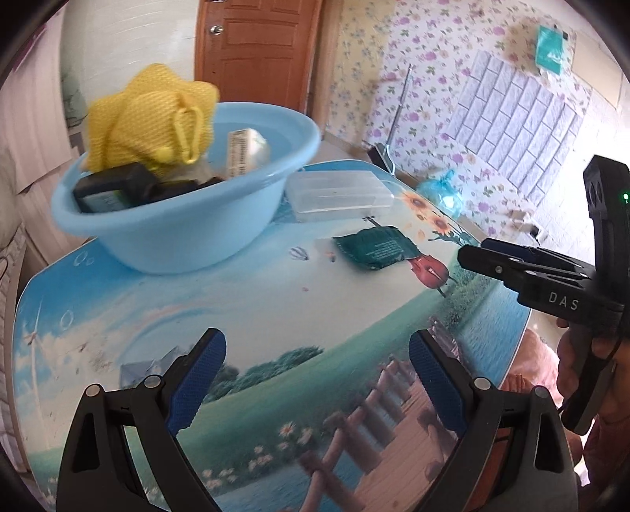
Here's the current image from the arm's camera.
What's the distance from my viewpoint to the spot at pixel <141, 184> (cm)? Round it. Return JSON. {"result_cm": 11}
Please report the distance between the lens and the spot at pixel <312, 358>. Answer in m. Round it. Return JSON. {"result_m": 0.15}
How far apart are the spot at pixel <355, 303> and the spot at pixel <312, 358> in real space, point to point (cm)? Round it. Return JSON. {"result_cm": 6}
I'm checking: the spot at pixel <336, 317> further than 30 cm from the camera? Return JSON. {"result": false}
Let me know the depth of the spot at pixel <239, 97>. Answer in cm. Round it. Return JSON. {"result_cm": 128}
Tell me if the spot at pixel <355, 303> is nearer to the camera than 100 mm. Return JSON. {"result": false}
